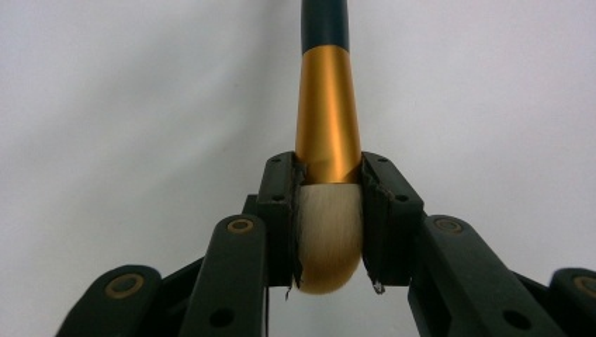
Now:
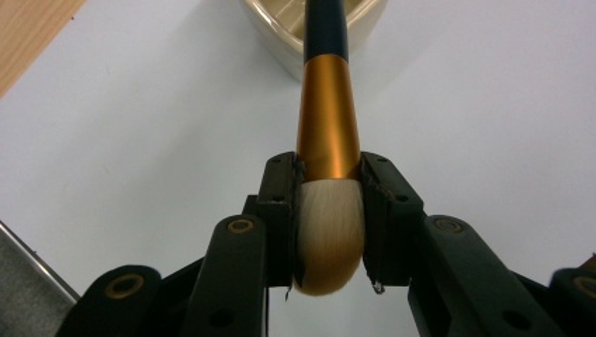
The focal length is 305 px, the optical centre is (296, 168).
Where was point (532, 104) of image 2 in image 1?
[551, 33]
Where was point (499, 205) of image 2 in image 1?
[489, 203]
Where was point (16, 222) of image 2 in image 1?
out of view
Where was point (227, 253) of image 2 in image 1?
on the gripper
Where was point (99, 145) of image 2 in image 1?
out of view
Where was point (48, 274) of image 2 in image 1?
out of view
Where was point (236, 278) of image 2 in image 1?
on the gripper
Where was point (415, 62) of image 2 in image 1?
out of view
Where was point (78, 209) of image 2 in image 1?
out of view
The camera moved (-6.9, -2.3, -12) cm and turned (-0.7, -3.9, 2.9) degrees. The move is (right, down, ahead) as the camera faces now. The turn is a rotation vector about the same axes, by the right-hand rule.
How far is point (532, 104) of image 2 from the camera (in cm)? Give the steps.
Match in image 1: (551, 33)
Lens distortion: small
With the camera's turn undone = (551, 33) rotated by (0.7, 3.9, -2.9) degrees = (582, 6)
Parallax in y = 6 − 104 = -98 px
Pixels from centre = 6 − 168 = -162 px
Depth = (focal length × move down − pixels from centre × move ahead) / parallax = (305 × (-2.3) − (-162) × (-12)) / (-98) = (-701.5 − 1944) / (-98) = -2645.5 / (-98) = 27.0 cm
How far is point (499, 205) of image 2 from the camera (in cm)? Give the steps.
Match in image 1: (489, 203)
Lens distortion: small
With the camera's turn undone = (489, 203) rotated by (0.7, 3.9, -2.9) degrees = (521, 190)
Parallax in x = 521 − 499 = 22 px
Pixels from centre = 521 − 296 = 225 px
Depth = (focal length × move right − pixels from centre × move ahead) / parallax = (305 × (-6.9) − 225 × (-12)) / 22 = (-2104.5 − (-2700)) / 22 = 595.5 / 22 = 27.1 cm
